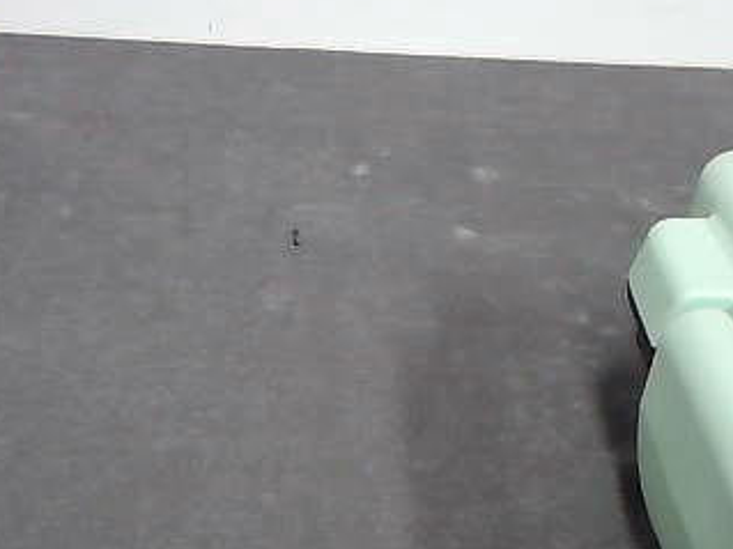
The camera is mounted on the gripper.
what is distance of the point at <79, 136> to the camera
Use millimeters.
Close to 559 millimeters.
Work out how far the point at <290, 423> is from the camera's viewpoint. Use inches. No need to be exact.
It's 14 inches away.
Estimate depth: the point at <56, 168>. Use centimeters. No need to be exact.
It's roughly 52 centimeters from the lens.
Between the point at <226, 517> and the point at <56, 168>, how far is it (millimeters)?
It's about 271 millimeters.
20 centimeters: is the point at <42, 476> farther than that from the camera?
Yes.
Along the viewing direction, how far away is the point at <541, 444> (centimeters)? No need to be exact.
34 centimeters from the camera.
